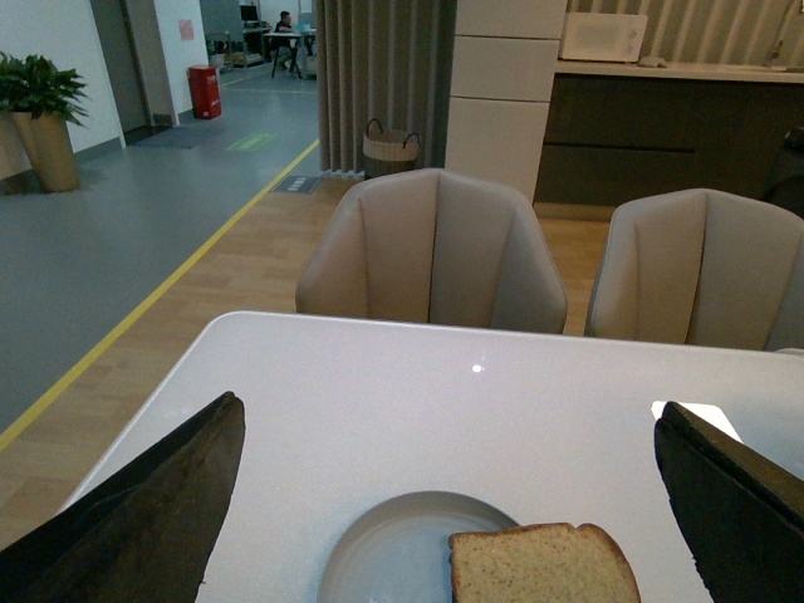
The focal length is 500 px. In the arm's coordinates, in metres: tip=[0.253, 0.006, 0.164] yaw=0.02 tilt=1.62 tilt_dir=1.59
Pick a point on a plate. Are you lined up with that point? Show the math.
Plate: pixel (383, 553)
Going straight down, the gripper lands: below the image
Gap right in the image: about -0.013 m
Gap up in the image: about 0.218 m
Image right, in the arm's axes = (cos(yaw), sin(yaw)) = (cos(0.02), sin(0.02)) = (1.000, 0.020)
Image up, in the arm's axes = (-sin(yaw), cos(yaw)) = (-0.020, 1.000)
Move = gap right * image right + gap up * image up = -0.013 * (1.000, 0.020) + 0.218 * (-0.020, 1.000) = (-0.017, 0.218) m
Goal = tip + move = (0.253, 0.006) + (-0.017, 0.218) = (0.236, 0.224) m
Length of the move = sqrt((-0.017)^2 + 0.218^2) = 0.219 m
Lined up (within 0.02 m)? 0.219 >= 0.02, so no
